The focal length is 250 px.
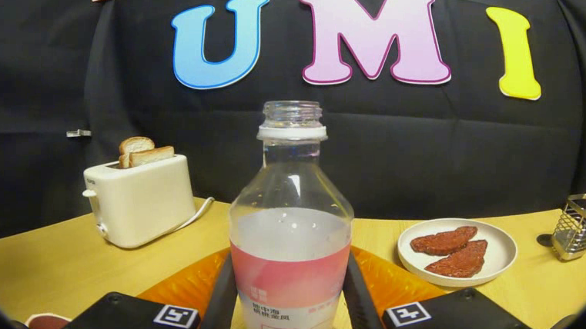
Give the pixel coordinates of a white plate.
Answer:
(499, 258)

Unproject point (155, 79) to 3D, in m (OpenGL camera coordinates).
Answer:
(-0.435, 0.296, -0.663)

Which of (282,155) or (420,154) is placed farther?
(420,154)

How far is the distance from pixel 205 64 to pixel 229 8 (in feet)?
0.647

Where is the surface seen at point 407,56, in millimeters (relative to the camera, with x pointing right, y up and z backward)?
(256, 270, -469)

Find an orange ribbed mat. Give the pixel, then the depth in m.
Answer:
(186, 282), 0.100 m

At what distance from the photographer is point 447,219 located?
40.2 centimetres

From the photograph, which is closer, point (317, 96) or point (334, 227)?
point (334, 227)

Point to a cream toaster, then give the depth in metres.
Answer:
(141, 197), 0.378 metres

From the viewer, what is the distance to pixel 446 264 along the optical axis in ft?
0.950

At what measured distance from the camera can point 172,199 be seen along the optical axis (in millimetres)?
452

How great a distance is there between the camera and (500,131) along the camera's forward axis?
1.459 ft

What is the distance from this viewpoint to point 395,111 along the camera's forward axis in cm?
50.4

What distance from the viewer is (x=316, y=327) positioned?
114 millimetres

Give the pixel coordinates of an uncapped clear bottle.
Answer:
[292,258]

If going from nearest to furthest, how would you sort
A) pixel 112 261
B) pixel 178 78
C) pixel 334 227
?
pixel 334 227 < pixel 112 261 < pixel 178 78

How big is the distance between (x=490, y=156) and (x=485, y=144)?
39 millimetres

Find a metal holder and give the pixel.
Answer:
(576, 228)

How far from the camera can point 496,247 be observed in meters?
0.293

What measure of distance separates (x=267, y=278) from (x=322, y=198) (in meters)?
0.048

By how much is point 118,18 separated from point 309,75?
2.977ft

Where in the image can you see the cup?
(45,324)

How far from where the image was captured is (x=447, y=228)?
0.390m
